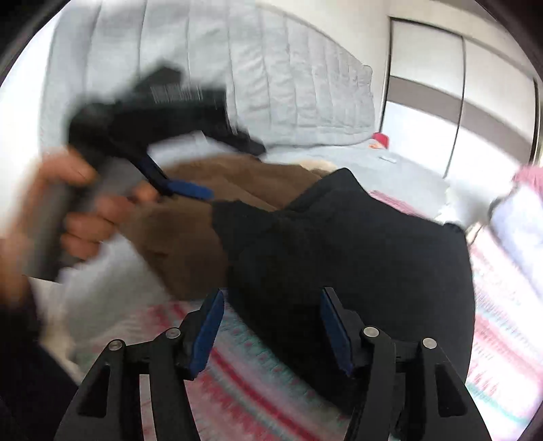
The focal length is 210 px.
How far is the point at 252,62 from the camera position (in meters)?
0.576

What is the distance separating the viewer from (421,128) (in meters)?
1.439

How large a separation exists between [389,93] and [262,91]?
5.555ft

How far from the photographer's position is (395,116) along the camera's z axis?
157.4 cm

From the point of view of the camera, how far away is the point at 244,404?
0.356 feet

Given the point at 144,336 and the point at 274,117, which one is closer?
the point at 144,336

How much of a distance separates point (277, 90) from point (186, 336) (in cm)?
90.2

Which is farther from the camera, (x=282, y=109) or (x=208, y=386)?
(x=282, y=109)

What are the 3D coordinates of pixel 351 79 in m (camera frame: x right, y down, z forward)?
(0.511, -1.019, 1.009)

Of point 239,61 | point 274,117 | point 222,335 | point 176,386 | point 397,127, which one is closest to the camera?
point 176,386

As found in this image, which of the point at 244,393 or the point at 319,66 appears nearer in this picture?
the point at 244,393

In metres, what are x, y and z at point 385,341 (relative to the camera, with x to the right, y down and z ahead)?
(0.044, 0.042, 0.065)

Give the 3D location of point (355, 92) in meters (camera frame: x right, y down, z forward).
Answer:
(0.559, -0.966, 1.084)

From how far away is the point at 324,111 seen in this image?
95.4 cm

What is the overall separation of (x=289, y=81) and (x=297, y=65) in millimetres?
105

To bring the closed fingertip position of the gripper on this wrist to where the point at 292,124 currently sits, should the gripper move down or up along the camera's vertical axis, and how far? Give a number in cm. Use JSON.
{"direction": "up", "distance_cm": 53.4}

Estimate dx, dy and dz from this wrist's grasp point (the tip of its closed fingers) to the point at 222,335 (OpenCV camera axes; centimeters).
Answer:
(-4.2, 4.6, 2.1)

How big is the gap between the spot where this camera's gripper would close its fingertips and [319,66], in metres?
1.151

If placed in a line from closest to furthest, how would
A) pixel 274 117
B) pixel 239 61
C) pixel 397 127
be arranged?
pixel 239 61 < pixel 274 117 < pixel 397 127

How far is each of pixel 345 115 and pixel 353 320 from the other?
1.343m

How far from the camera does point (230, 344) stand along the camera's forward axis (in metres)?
0.145

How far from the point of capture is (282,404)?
110 mm

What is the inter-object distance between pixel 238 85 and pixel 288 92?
0.265 meters

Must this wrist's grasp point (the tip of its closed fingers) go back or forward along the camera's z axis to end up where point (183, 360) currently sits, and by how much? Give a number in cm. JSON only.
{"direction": "back", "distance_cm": 6.8}

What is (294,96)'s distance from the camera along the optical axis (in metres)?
0.779

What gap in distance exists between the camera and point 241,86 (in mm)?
598

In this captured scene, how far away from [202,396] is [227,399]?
19mm
